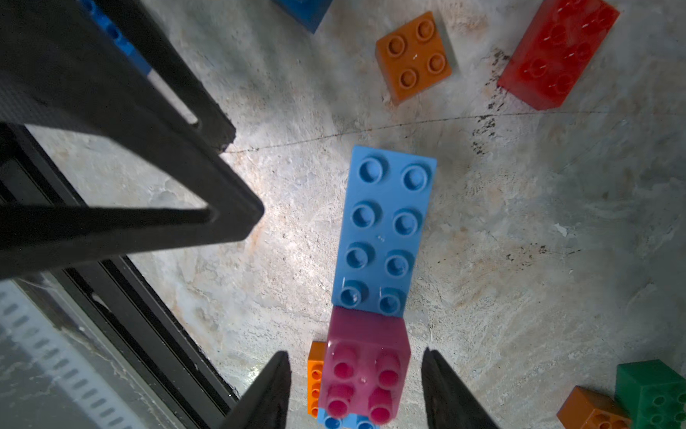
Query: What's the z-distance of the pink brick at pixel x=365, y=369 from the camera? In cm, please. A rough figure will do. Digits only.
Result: 10
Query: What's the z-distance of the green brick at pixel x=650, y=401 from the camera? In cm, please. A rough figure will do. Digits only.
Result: 18
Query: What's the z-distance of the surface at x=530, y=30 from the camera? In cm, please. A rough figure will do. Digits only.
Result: 14
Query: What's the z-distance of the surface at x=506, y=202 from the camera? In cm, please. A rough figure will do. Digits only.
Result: 17
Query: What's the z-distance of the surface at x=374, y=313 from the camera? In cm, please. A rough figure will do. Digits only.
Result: 11
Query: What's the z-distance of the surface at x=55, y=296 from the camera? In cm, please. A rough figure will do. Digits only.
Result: 21
